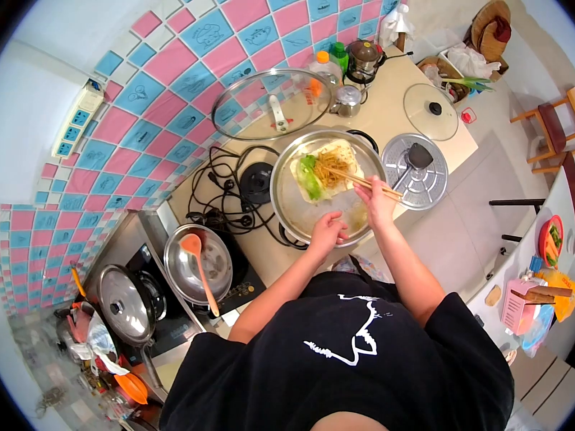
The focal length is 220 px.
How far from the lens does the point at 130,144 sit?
1.489 feet

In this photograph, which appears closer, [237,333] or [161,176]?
[237,333]

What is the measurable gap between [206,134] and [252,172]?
22.2cm

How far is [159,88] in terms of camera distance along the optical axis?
37.6 centimetres

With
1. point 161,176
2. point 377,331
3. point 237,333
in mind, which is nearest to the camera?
point 377,331

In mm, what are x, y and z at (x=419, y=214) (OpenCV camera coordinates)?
(891, -6, 1307)

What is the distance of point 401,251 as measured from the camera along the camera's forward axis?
1.307 feet

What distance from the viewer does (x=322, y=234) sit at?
18.48 inches

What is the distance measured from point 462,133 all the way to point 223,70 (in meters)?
0.946

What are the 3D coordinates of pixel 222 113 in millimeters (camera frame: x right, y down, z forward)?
(-206, -316, 616)

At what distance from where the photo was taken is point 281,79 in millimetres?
618

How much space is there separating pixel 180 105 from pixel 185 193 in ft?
1.462

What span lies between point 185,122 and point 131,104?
206mm

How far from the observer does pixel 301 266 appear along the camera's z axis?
17.46 inches

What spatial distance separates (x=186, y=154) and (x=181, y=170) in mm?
94

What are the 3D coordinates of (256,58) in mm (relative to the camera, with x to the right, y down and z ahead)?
(-89, -422, 480)

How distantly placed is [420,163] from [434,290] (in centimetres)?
52.7

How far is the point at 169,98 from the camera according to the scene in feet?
1.387

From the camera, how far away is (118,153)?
45.0cm

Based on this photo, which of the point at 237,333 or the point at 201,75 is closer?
the point at 237,333

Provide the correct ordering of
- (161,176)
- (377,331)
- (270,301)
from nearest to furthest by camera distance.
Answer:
1. (377,331)
2. (270,301)
3. (161,176)

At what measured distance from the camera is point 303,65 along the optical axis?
0.623 metres
